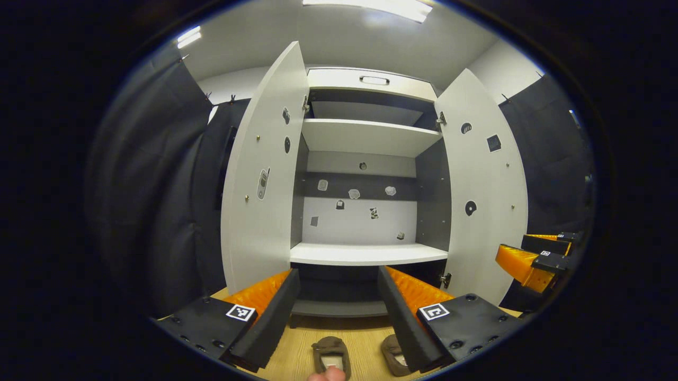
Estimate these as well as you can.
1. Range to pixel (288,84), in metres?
0.313 metres
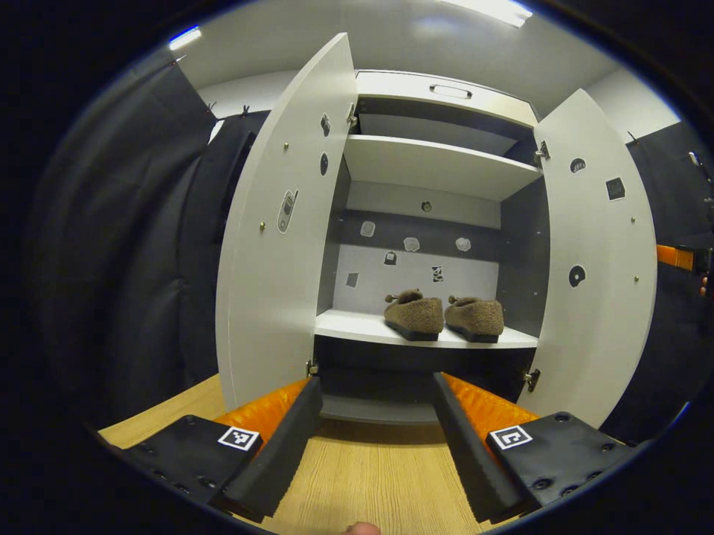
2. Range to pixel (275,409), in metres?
0.099 metres
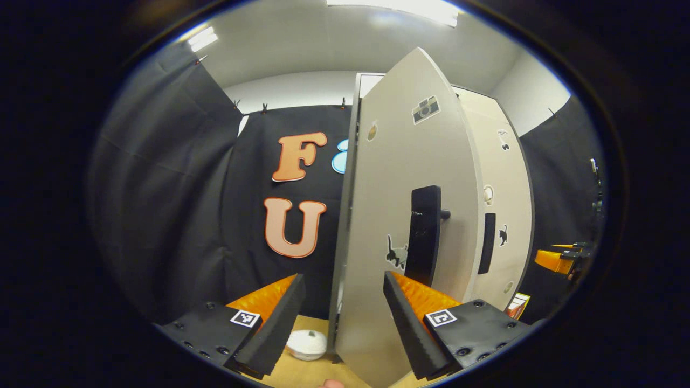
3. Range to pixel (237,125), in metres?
0.961 metres
